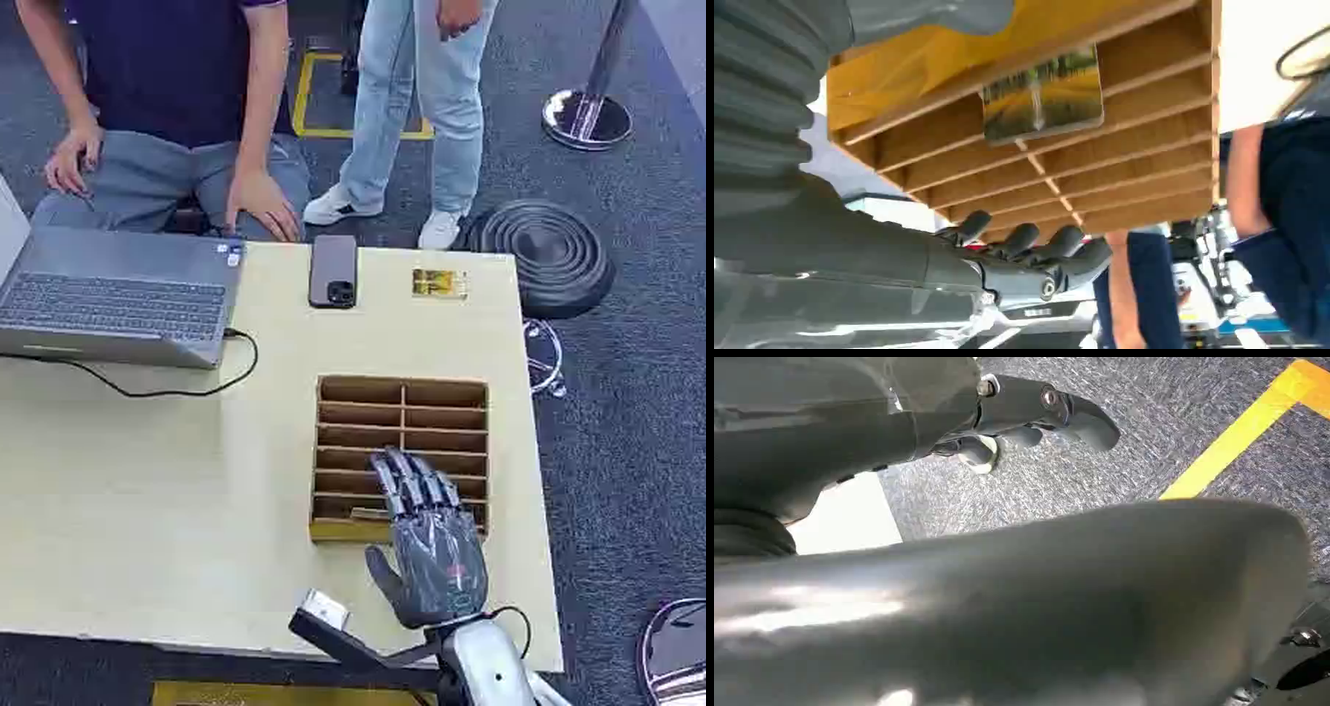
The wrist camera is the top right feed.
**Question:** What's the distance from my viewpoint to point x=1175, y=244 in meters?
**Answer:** 1.80 metres

